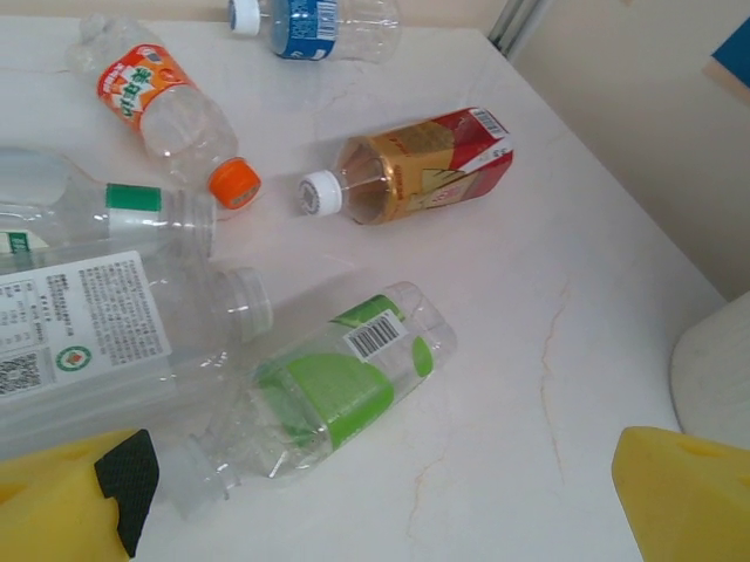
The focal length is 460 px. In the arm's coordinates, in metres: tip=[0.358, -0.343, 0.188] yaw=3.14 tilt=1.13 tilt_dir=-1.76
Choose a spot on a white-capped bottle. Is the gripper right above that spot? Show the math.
White-capped bottle: at (302, 29)
Spot straight below the gripper: (261, 550)
Offset right in the picture ≈ -0.028 m (as if seen from straight overhead; perspective puts the point's pixel right of the landing spot)
Offset up in the picture ≈ 0.393 m
Picture right, in the arm's axes = (cos(yaw), sin(yaw)) = (cos(3.14), sin(3.14)) = (-1.000, 0.002)
Picture up, in the arm's axes = (-sin(yaw), cos(yaw)) = (-0.002, -1.000)
Move = offset right × picture right + offset up × picture up = -0.028 × (-1.000, 0.002) + 0.393 × (-0.002, -1.000) = (0.027, -0.393) m
Target = tip + move = (0.358, -0.343) + (0.027, -0.393) = (0.385, -0.736) m
Length of the move = √(0.027² + (-0.393)²) = 0.394 m
Lined up (within 0.02 m)? 0.394 ≥ 0.02, so no
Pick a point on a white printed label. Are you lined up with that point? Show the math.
White printed label: at (79, 321)
Spot straight below the gripper: (261, 550)
Offset right in the picture ≈ -0.099 m
Offset up in the picture ≈ 0.080 m
Picture right, in the arm's axes = (cos(yaw), sin(yaw)) = (cos(3.14), sin(3.14)) = (-1.000, 0.002)
Picture up, in the arm's axes = (-sin(yaw), cos(yaw)) = (-0.002, -1.000)
Move = offset right × picture right + offset up × picture up = -0.099 × (-1.000, 0.002) + 0.080 × (-0.002, -1.000) = (0.099, -0.080) m
Target = tip + move = (0.358, -0.343) + (0.099, -0.080) = (0.457, -0.423) m
Length of the move = √(0.099² + (-0.080)²) = 0.127 m
Lined up (within 0.02 m)? 0.127 ≥ 0.02, so no
